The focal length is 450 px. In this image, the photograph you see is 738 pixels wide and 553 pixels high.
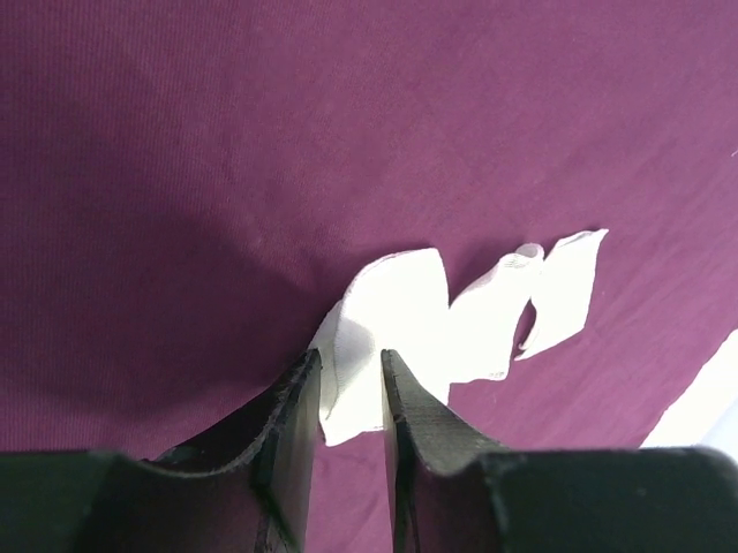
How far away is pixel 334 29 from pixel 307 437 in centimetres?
10.2

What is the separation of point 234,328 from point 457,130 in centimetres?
9.1

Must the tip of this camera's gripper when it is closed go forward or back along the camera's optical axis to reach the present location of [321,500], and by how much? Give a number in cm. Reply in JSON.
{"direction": "forward", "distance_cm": 5.0}

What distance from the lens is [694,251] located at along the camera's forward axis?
1.013 feet

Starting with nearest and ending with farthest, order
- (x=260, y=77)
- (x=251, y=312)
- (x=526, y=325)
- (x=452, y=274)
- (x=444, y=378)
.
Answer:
1. (x=260, y=77)
2. (x=251, y=312)
3. (x=452, y=274)
4. (x=444, y=378)
5. (x=526, y=325)

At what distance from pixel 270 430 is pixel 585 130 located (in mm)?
165

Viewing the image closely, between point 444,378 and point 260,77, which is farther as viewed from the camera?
point 444,378

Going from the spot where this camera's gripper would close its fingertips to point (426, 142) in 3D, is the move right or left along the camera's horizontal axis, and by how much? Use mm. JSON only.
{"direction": "right", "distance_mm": 23}

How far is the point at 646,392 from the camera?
41.5 centimetres

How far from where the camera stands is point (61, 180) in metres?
0.091

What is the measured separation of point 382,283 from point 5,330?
0.099 meters

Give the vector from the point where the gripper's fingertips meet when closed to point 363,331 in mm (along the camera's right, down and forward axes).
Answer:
(4, -7, 7)

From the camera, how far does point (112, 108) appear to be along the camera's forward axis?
0.090 meters

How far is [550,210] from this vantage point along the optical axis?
190 mm

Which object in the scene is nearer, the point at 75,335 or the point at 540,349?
the point at 75,335

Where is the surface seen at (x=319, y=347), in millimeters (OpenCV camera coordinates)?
(-19, 22, 151)

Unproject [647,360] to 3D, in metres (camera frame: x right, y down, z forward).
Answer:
(0.225, 0.066, 0.370)

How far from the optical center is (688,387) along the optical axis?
529 millimetres

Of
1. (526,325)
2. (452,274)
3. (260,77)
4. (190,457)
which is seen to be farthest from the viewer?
(526,325)

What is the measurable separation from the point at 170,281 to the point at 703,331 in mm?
477

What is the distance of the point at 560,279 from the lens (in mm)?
216

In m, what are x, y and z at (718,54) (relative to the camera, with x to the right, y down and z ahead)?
(0.158, -0.104, 0.205)

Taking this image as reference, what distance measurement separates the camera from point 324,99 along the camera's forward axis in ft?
0.371

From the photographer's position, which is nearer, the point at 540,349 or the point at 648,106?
the point at 648,106

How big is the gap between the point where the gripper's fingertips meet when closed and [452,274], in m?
0.053

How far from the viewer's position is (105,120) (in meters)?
0.090

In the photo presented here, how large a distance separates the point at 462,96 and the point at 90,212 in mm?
105
